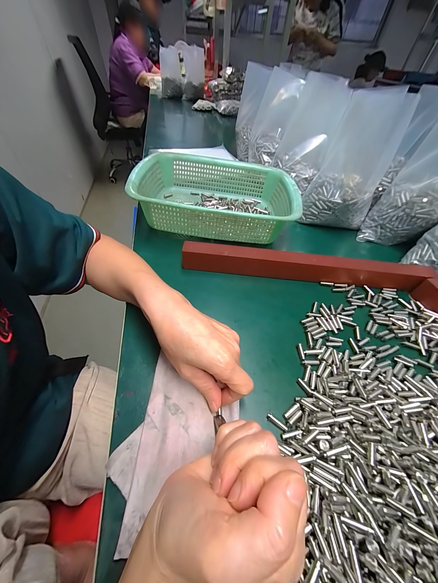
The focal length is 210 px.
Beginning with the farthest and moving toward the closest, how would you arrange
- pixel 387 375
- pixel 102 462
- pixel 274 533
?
pixel 102 462
pixel 387 375
pixel 274 533

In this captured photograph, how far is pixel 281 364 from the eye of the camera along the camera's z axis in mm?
252

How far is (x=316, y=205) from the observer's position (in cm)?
43.3

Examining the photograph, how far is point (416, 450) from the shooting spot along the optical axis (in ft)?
0.614

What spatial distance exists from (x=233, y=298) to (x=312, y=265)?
132 millimetres

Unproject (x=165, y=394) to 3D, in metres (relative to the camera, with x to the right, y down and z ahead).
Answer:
(-0.055, 0.105, 0.213)

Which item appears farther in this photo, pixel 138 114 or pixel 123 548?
pixel 138 114

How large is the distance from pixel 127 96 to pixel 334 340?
2.405 metres

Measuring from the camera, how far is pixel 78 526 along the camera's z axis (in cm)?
33.4

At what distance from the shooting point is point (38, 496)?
0.938ft

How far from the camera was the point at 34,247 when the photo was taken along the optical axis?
21.4 centimetres

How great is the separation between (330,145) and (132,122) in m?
2.139

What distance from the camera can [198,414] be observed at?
205mm

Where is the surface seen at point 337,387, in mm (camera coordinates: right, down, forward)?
(131, 107, 233)

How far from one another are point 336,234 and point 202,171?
1.087 ft

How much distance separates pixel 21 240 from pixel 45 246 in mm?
25

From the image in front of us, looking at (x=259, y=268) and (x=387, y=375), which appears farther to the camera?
(x=259, y=268)

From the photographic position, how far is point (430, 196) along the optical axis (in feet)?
1.214

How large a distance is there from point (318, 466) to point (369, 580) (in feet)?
0.201

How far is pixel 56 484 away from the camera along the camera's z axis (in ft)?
1.038

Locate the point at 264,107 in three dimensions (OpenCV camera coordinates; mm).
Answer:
(129, -516, 588)

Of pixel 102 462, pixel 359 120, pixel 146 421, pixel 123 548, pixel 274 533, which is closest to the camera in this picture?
pixel 274 533

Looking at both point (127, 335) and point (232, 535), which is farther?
point (127, 335)
